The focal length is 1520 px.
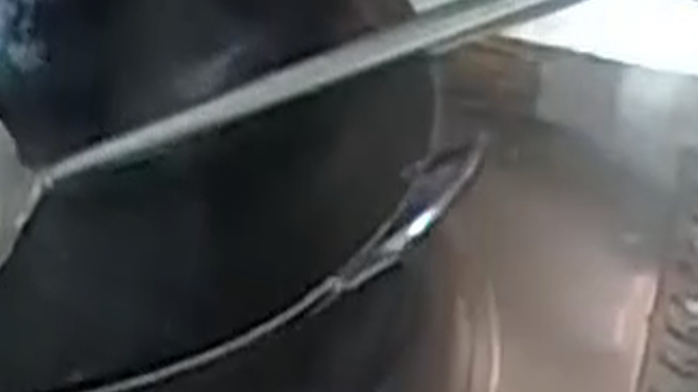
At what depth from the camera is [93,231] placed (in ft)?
2.607

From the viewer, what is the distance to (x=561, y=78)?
948 millimetres

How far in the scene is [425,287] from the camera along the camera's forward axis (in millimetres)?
863

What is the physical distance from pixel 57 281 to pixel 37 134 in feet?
0.356

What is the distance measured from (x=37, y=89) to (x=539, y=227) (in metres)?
0.315

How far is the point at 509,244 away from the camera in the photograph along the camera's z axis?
0.923m

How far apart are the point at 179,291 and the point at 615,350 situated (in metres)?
0.297

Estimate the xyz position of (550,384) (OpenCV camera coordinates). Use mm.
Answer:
(120, 113, 928)

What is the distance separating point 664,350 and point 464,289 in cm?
12.2

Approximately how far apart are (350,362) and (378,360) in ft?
0.091

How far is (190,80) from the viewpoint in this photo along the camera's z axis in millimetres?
909

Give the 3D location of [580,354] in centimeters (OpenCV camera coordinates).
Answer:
(14.2, 9.7, 95.4)

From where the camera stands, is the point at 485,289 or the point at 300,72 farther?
the point at 485,289

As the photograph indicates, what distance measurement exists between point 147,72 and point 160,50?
2.7cm

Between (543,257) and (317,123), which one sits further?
(543,257)

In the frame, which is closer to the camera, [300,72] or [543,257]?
[300,72]

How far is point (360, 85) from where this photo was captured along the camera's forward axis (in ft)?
2.454

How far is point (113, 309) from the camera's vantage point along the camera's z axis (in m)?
0.816

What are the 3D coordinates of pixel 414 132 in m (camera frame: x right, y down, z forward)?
(0.034, -0.033, 0.790)

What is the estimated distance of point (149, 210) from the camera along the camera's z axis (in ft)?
2.609

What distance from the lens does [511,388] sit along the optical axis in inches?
35.73
